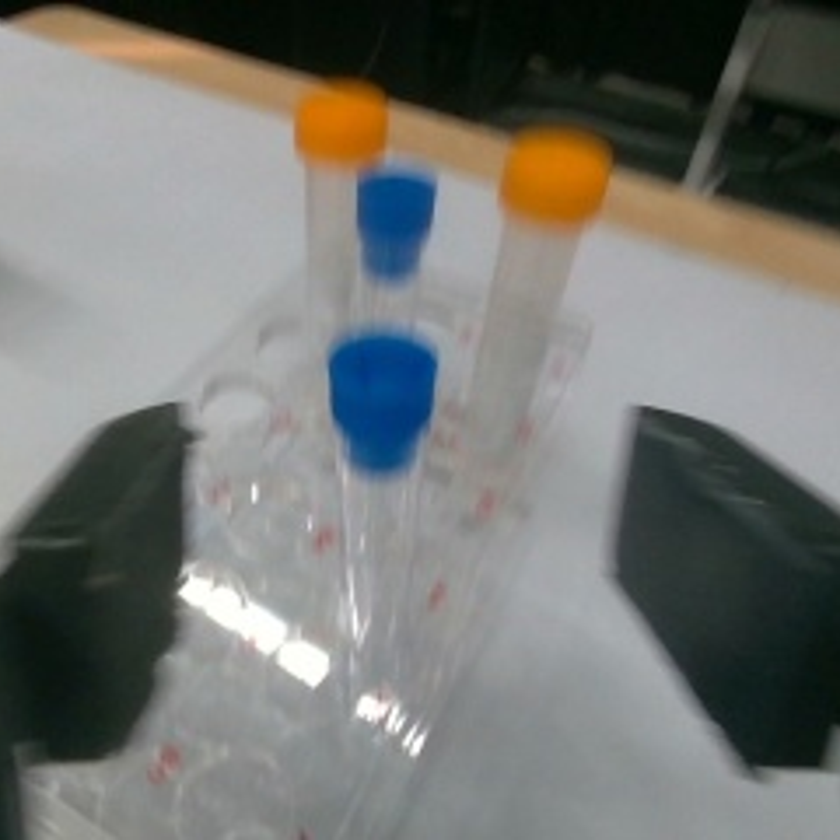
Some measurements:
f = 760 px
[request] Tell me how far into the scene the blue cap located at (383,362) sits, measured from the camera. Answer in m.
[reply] ~0.112 meters
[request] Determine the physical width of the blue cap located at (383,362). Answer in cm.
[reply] ~1.5 centimeters
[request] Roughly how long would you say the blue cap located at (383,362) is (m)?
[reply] ~0.021 meters
